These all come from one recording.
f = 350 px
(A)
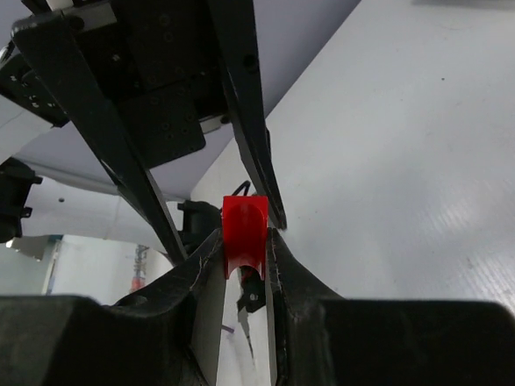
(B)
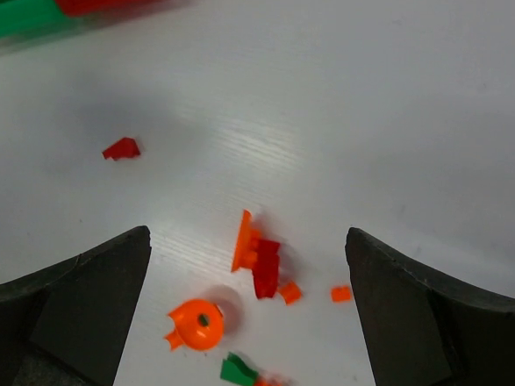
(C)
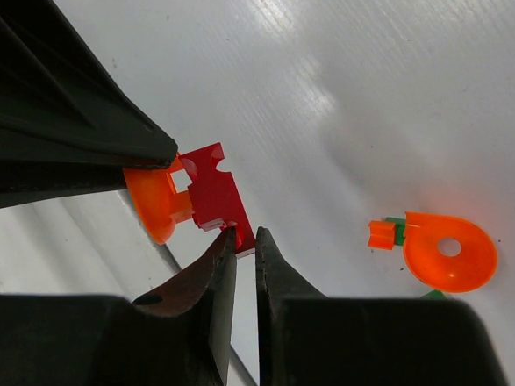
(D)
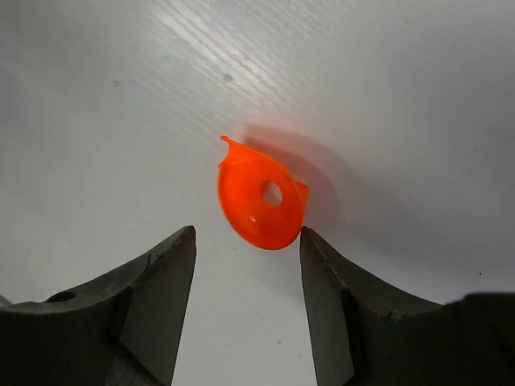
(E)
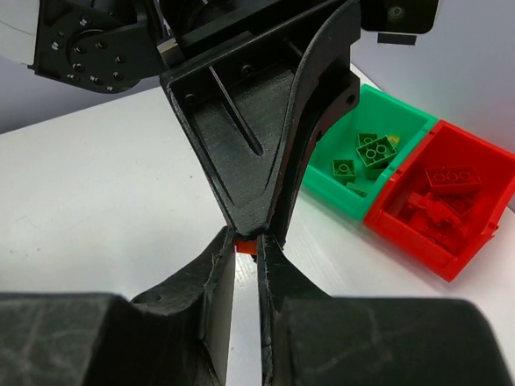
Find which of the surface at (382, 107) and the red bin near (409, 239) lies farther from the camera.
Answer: the surface at (382, 107)
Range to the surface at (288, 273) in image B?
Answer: 31.5 cm
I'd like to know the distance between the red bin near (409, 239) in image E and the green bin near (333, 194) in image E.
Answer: 10.8 cm
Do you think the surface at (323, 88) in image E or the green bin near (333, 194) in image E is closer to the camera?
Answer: the surface at (323, 88) in image E
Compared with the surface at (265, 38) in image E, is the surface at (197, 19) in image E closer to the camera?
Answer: no
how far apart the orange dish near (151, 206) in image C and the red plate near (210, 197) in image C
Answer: 2.4 cm
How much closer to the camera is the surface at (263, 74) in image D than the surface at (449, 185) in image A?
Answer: 19.0 cm
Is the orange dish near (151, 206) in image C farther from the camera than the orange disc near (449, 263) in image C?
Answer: no
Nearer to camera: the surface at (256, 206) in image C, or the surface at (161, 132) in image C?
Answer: the surface at (161, 132) in image C
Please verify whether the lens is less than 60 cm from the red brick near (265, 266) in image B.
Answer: yes
